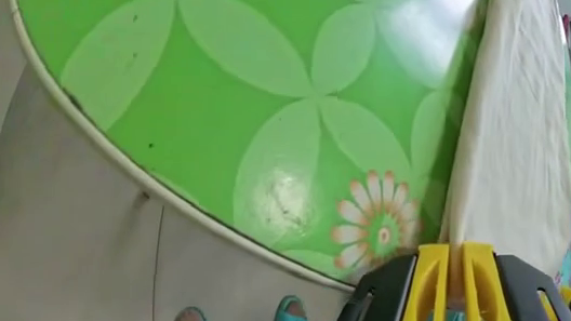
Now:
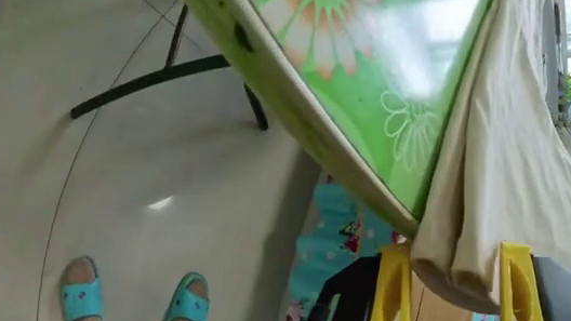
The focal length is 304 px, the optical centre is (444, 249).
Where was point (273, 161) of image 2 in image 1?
hidden
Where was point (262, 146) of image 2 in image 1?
hidden
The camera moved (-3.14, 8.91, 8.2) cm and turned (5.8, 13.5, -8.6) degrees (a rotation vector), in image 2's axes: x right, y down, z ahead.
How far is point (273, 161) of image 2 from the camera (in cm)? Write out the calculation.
In image 1: hidden, so can't triangulate
Depth by eye ≈ 97.8 cm
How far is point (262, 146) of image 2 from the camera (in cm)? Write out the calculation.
In image 1: hidden, so can't triangulate
Depth by eye ≈ 92.7 cm
